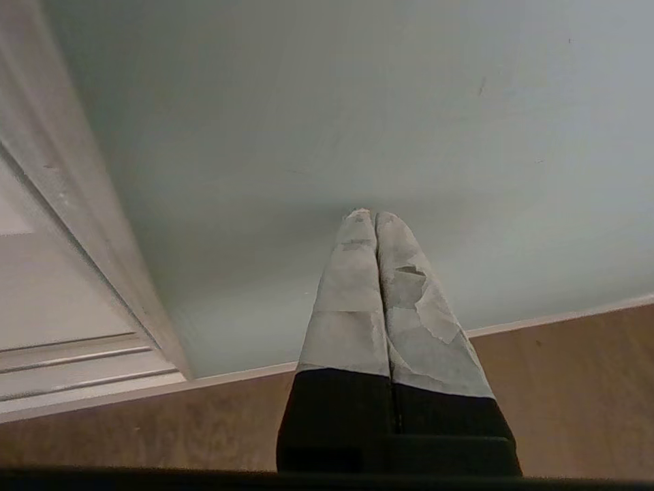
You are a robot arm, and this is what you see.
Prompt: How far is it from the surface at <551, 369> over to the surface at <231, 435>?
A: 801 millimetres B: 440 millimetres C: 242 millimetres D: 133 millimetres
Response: A

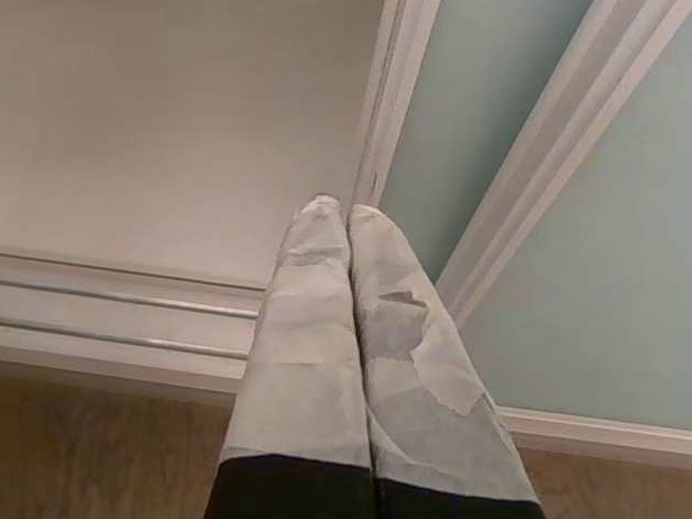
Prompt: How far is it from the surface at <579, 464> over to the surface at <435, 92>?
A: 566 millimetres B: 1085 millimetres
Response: A

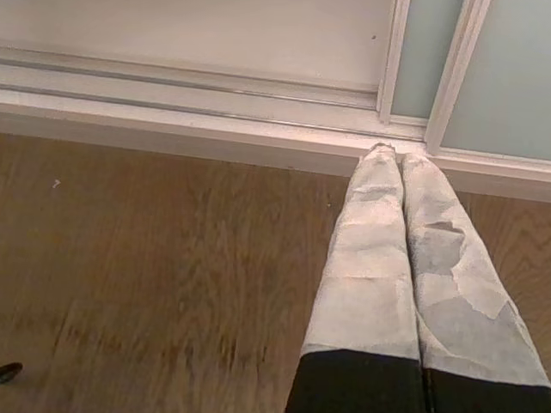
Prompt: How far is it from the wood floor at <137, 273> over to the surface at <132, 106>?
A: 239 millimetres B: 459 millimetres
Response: A

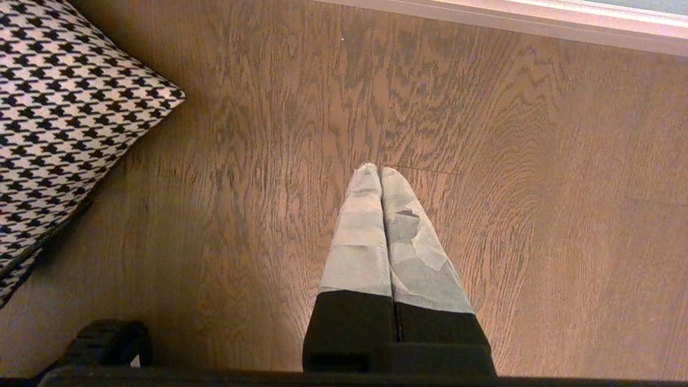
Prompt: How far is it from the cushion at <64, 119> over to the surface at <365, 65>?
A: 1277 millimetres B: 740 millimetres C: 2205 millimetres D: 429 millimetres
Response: D

